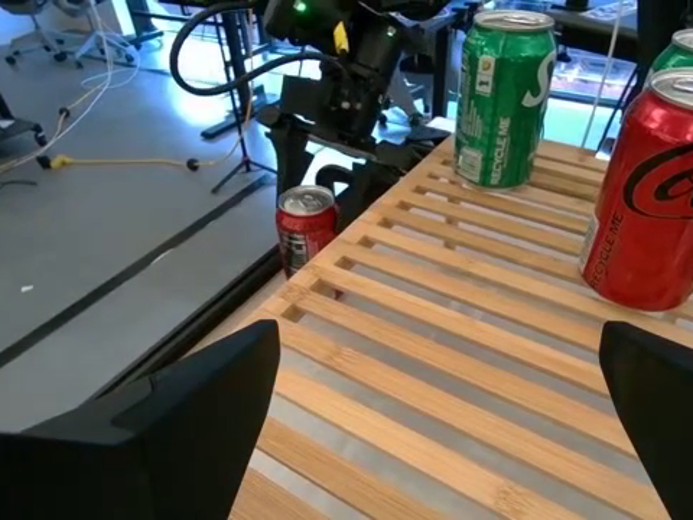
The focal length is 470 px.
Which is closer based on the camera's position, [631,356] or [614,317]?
[631,356]

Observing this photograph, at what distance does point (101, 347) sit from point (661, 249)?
1.78 m

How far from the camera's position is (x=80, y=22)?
4270 millimetres

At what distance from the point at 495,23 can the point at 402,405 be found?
256 mm

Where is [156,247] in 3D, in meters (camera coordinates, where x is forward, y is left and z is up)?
(2.096, 0.818, 0.053)

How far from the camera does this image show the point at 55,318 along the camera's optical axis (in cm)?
180.3

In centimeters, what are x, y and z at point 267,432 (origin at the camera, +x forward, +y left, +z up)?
(21.5, 3.5, -7.8)

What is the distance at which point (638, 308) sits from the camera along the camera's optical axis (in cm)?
25.4

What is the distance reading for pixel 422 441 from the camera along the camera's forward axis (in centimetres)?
20.8

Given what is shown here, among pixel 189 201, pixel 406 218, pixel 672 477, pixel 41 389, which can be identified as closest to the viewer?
pixel 672 477

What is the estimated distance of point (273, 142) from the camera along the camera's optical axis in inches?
18.84

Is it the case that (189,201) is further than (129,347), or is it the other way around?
(189,201)

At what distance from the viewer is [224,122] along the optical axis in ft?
10.05

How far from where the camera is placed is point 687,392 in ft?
0.24

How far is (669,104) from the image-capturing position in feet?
0.65

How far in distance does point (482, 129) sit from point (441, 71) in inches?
85.66

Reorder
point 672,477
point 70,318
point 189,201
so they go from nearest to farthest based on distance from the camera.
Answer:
point 672,477 < point 70,318 < point 189,201

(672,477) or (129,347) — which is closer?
(672,477)

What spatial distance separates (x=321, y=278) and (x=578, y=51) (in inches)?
42.50

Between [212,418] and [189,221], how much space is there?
2281 millimetres

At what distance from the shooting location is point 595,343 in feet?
0.80

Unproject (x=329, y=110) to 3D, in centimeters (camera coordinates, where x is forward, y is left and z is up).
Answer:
(44.7, 1.5, 14.2)

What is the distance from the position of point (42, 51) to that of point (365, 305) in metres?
5.39
